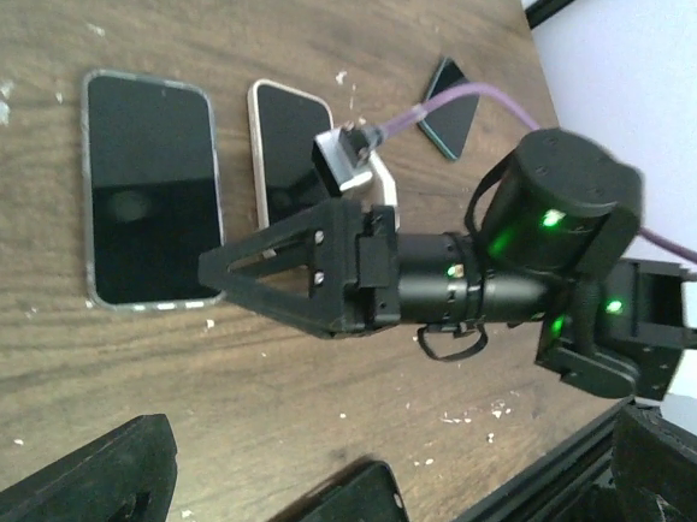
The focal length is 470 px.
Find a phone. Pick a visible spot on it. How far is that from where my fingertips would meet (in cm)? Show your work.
Where the fingertips would meet: at (392, 440), depth ~ 9.5 cm
Phone: at (153, 215), depth ~ 28.5 cm
Ahead = object depth - fingertip depth = 28.5 - 9.5 = 19.0 cm
Right of the fingertips ~ -14.5 cm
Down from the fingertips ~ -6.7 cm
Straight-line distance = sqrt(ahead**2 + right**2 + down**2) = sqrt(19.0**2 + (-14.5)**2 + (-6.7)**2) = 24.8 cm
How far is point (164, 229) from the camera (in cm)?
28.7
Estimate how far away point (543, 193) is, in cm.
21.0
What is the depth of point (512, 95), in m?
0.720
